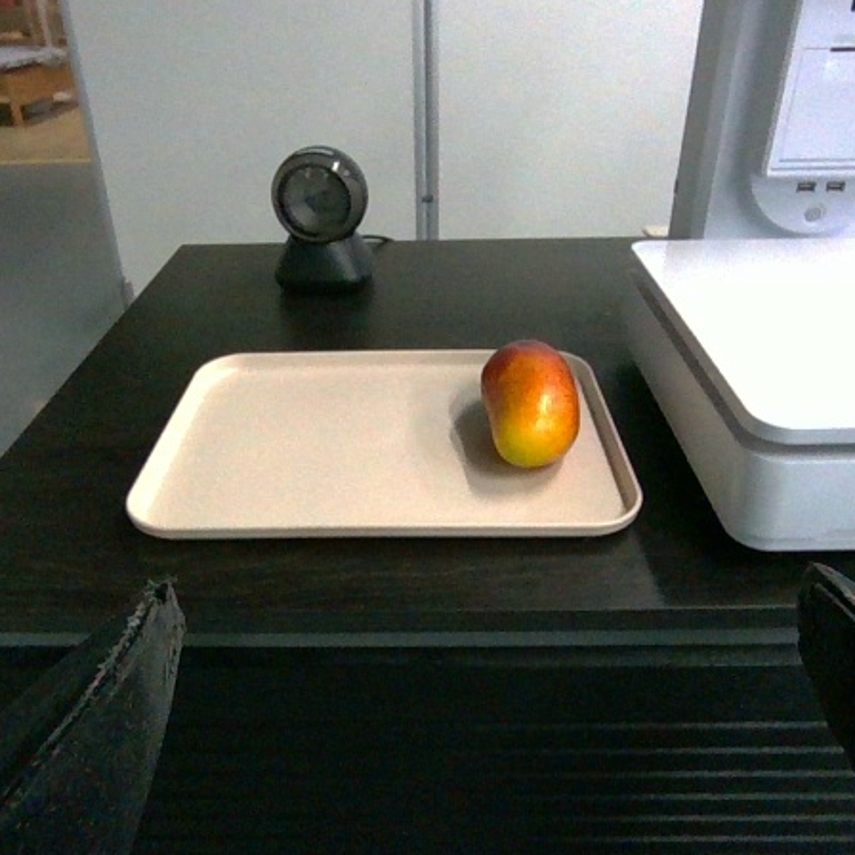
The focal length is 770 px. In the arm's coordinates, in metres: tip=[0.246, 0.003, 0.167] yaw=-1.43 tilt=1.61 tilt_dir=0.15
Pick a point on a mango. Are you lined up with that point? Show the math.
Mango: at (533, 405)
Where the gripper would land if it went straight down: below the image
Gap right in the image ≈ 0.063 m
Gap up in the image ≈ 0.335 m
Image right, in the arm's axes = (cos(yaw), sin(yaw)) = (cos(-1.43), sin(-1.43)) = (0.140, -0.990)
Image up, in the arm's axes = (-sin(yaw), cos(yaw)) = (0.990, 0.140)
Move = gap right · image right + gap up · image up = 0.063 · (0.140, -0.990) + 0.335 · (0.990, 0.140) = (0.340, -0.015) m
New position = tip + move = (0.246, 0.003) + (0.340, -0.015) = (0.586, -0.012) m
Distance to move = √(0.340² + (-0.015)²) = 0.340 m
Lined up (within 0.02 m)? 0.340 ≥ 0.02, so no
